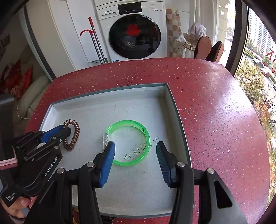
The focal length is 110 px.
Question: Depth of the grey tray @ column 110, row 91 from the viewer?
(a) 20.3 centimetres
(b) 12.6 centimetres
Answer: (a) 20.3 centimetres

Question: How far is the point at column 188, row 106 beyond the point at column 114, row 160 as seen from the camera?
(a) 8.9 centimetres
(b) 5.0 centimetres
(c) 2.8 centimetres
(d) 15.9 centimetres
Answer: (b) 5.0 centimetres

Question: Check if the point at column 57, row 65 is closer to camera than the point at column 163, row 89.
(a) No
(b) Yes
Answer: (a) No

